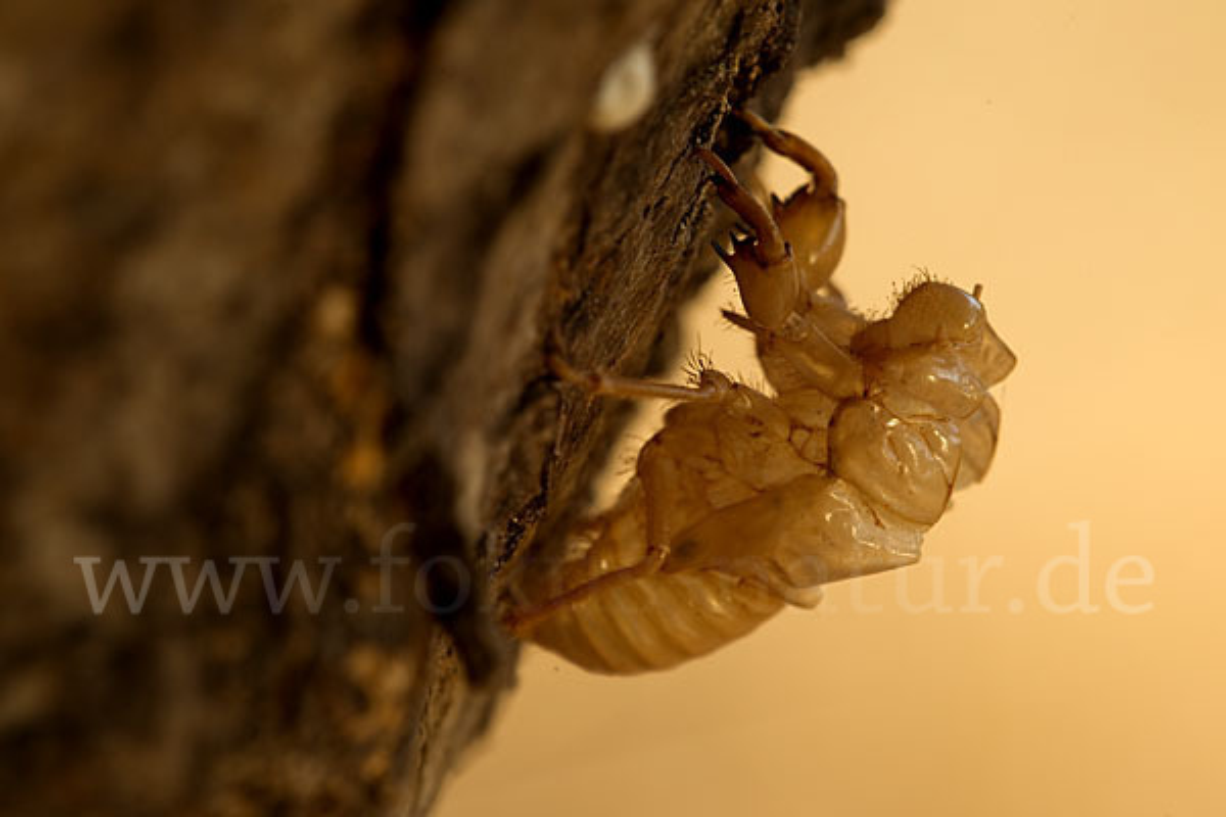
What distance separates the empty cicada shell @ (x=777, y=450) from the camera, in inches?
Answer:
3.3 inches
